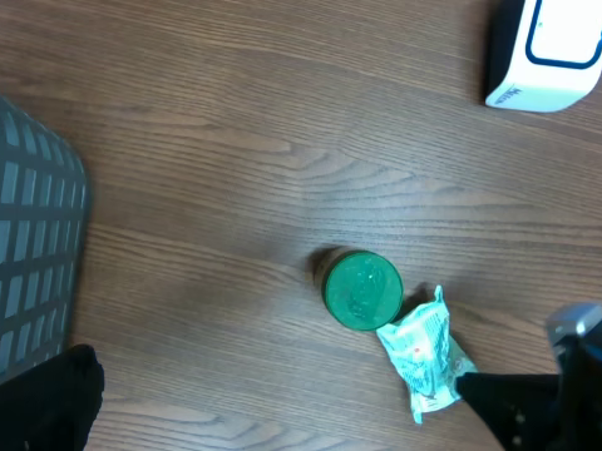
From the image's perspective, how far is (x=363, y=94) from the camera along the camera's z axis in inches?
16.60

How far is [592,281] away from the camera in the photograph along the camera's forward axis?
0.435m

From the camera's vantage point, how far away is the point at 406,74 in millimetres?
425

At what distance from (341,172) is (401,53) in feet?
0.464

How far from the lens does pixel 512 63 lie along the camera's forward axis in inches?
14.52

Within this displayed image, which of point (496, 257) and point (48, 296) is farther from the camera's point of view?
point (496, 257)

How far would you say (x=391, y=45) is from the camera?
16.70 inches

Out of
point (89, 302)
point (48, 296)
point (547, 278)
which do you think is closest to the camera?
point (48, 296)

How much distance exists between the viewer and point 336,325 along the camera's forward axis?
0.418 metres

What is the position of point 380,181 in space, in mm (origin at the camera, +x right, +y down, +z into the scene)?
(83, -46, 422)

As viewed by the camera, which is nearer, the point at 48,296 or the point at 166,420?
the point at 48,296

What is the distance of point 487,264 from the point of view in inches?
16.84

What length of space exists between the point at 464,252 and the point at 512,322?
0.092 m

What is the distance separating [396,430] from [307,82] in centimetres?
37.3

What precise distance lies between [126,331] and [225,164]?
7.60 inches

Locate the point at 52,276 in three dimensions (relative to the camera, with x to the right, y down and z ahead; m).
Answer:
(-0.192, 0.039, 0.315)

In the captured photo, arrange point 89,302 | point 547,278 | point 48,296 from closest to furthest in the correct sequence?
point 48,296 < point 89,302 < point 547,278

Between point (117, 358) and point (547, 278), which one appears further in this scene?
point (547, 278)

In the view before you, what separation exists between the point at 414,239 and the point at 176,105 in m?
0.279

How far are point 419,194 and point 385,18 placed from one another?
7.43 inches

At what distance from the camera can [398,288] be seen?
1.098 feet

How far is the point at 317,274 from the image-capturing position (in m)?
0.407

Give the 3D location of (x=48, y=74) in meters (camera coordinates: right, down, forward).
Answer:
(-0.250, -0.149, 0.403)
